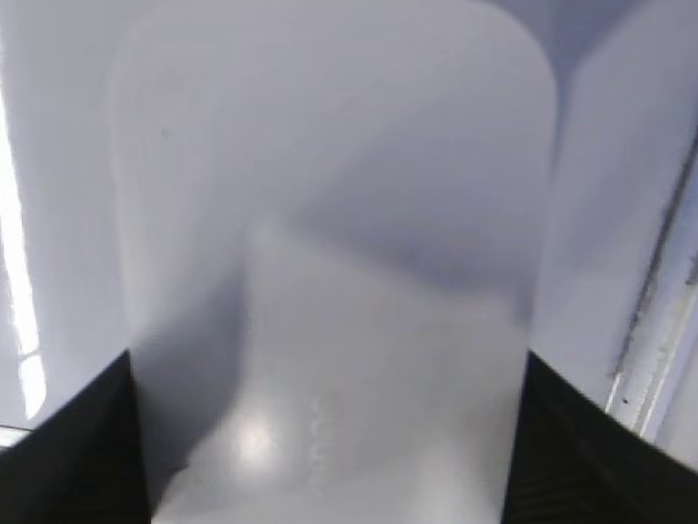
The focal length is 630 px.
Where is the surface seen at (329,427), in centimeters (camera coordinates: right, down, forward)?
(-0.3, 2.8, 11.0)

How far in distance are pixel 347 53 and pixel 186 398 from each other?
2.40 inches

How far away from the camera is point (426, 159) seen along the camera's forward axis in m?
0.09

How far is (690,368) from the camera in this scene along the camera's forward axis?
8.67 inches

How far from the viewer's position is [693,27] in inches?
6.29

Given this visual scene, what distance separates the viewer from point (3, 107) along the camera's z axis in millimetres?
190

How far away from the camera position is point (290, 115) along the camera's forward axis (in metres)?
0.09

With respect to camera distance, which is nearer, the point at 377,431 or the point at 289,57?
the point at 289,57

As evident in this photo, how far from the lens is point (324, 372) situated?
0.346ft

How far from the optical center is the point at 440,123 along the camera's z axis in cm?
9.3

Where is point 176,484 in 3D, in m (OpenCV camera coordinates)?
(-0.030, 0.039, 0.112)

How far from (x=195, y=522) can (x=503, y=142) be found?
0.09 metres

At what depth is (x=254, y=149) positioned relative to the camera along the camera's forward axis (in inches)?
3.66

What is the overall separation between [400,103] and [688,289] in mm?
154

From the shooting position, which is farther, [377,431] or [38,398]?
[38,398]

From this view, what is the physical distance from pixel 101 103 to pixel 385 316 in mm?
129

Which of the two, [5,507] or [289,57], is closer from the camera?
[5,507]

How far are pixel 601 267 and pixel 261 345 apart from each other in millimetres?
130

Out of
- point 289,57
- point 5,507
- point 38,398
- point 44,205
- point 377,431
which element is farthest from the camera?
point 38,398

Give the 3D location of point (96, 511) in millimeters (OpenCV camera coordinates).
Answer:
(-33, 32, 83)

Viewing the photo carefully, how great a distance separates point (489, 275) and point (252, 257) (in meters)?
0.04

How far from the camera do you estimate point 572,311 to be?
0.20 m

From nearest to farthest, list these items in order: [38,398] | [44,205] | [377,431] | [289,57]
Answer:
[289,57] < [377,431] < [44,205] < [38,398]
